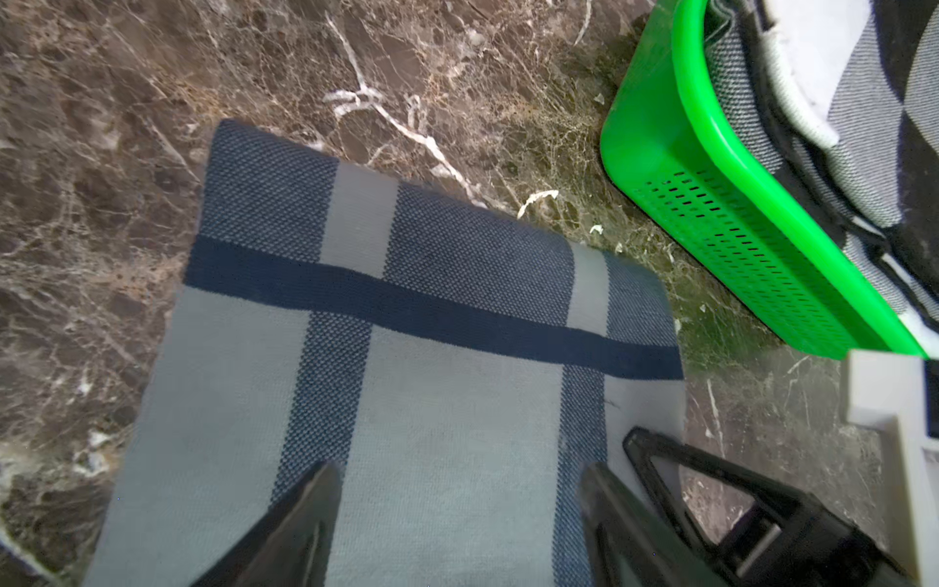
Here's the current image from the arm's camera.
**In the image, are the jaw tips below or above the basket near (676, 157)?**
below

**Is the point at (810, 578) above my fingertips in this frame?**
no

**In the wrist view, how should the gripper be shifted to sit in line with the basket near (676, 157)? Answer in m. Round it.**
right by 0.13 metres, up by 0.07 metres

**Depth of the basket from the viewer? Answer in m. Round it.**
0.20 metres

